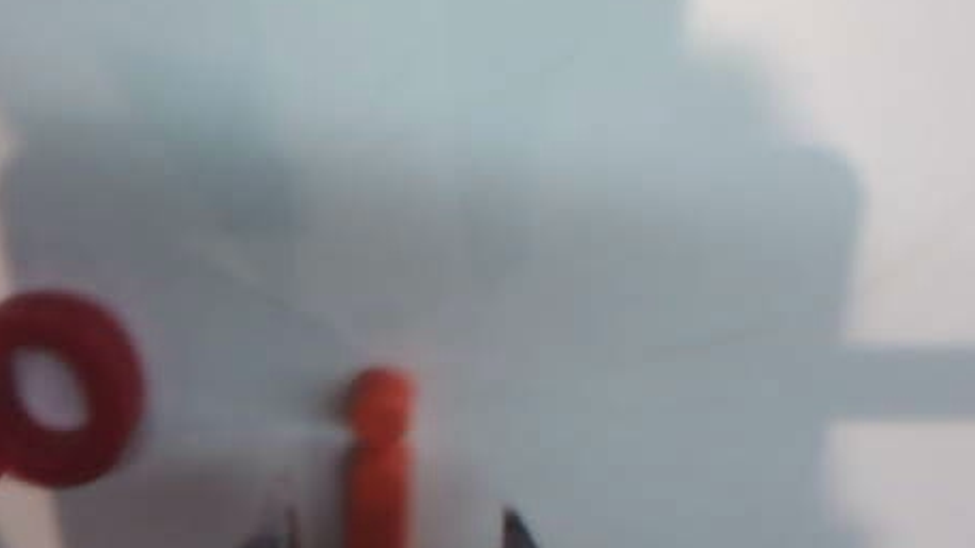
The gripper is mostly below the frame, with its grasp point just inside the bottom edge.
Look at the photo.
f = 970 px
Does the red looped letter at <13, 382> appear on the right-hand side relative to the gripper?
no
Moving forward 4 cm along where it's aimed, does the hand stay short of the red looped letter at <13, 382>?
no
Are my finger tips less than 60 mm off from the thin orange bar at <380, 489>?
yes
